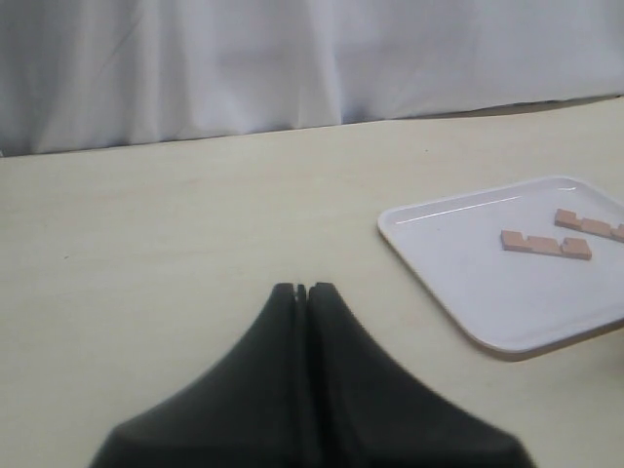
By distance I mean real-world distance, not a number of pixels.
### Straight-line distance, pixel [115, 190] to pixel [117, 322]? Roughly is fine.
22 centimetres

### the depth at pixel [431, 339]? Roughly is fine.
35 centimetres

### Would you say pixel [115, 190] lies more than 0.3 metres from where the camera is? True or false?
true

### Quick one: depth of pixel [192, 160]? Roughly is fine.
63 centimetres

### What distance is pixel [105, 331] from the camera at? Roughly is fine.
38 centimetres

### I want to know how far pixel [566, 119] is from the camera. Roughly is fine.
69 centimetres

